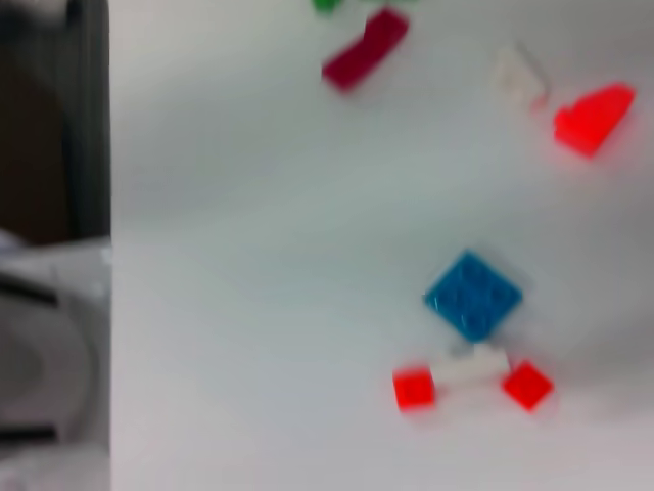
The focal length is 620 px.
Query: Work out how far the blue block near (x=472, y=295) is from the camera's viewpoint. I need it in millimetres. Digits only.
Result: 270
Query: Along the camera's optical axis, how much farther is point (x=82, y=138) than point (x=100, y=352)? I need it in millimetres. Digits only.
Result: 460
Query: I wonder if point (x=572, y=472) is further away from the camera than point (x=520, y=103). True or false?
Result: False
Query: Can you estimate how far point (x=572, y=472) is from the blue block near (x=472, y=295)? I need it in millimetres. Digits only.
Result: 81
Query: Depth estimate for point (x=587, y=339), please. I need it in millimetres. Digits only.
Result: 265
